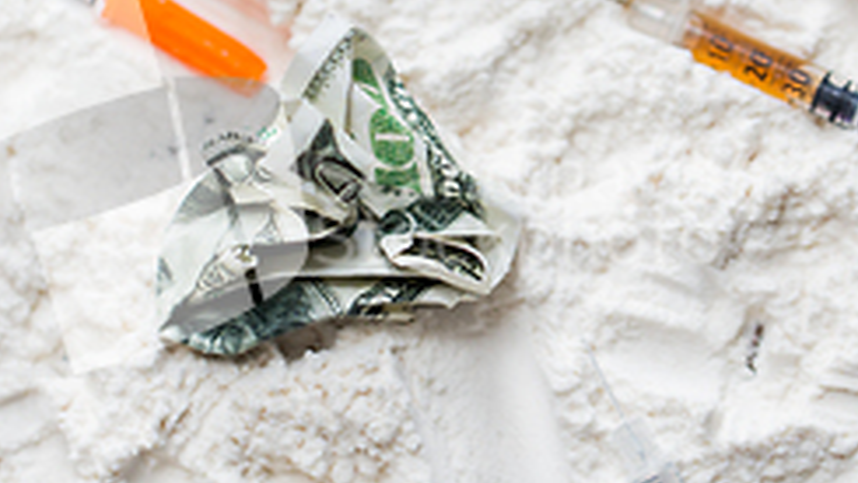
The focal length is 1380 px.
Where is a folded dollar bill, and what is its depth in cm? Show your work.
Position in the image: (330, 211)
Edges: (159, 292), (453, 152)
Span in pixels = √((453 − 159)² + (292 − 152)²) = 326 px
True span ≈ 4.3 cm
Depth = focal length × true span ÷ span in pixels = 1380 × 4.3 ÷ 326 = 18.2 cm
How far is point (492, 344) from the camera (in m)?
0.195
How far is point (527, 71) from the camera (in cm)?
19.5
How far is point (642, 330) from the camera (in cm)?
19.2
